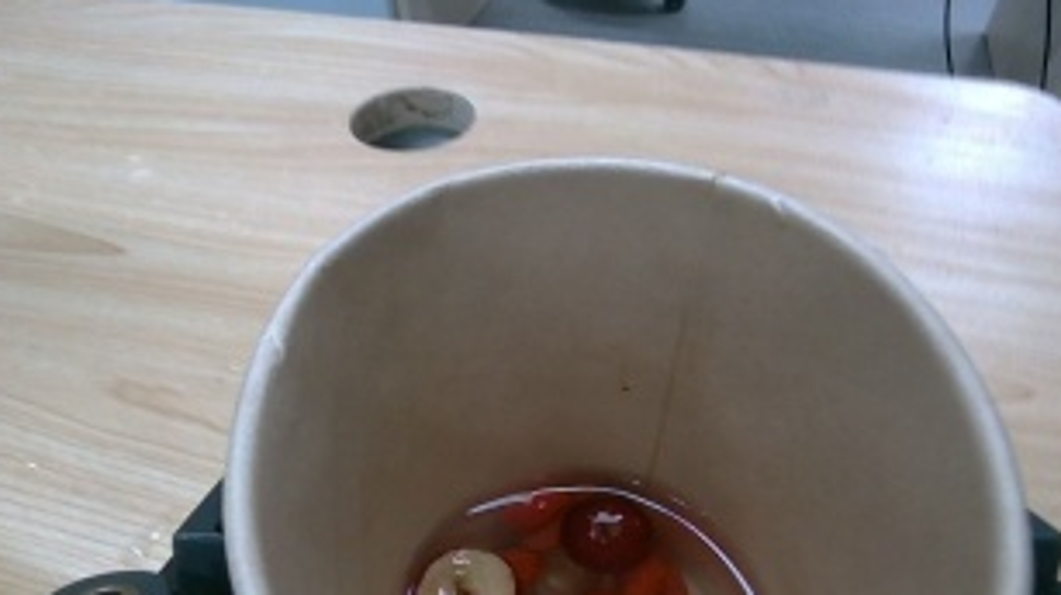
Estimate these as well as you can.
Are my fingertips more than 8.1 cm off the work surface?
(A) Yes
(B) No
(B) No
